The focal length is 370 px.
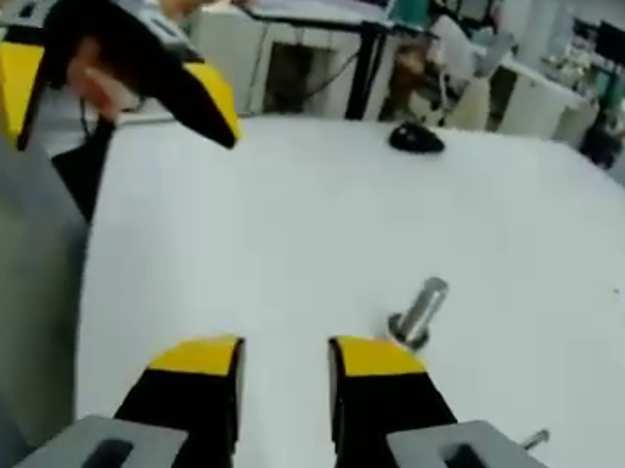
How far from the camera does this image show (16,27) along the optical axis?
103 millimetres

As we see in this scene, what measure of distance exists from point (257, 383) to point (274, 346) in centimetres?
3.2

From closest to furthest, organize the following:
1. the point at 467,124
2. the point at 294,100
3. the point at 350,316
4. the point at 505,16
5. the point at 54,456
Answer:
the point at 54,456 < the point at 350,316 < the point at 467,124 < the point at 294,100 < the point at 505,16

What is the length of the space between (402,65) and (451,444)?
2388 mm

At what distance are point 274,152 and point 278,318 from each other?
264 mm

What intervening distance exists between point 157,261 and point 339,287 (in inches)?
5.92

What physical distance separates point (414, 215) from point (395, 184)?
0.221ft

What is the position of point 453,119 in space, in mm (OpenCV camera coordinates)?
(915, -697, 2176)

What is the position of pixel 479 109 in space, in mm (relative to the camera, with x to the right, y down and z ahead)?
(1048, -726, 2034)

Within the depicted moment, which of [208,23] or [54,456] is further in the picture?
[208,23]

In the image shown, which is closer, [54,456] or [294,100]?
[54,456]

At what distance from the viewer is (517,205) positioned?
1.658ft

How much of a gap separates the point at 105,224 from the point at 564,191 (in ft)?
2.466

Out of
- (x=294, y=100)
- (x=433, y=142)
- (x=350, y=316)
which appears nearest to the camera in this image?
(x=350, y=316)

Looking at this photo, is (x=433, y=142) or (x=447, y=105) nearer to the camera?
(x=433, y=142)

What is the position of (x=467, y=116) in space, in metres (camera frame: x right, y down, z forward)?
(0.978, -0.694, 2.086)

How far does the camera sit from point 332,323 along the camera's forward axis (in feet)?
0.906

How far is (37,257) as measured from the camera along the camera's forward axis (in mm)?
219

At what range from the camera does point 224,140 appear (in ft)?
0.504

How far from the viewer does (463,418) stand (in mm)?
226

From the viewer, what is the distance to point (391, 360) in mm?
96

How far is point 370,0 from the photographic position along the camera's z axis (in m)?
0.609

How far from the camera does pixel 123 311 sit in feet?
0.777
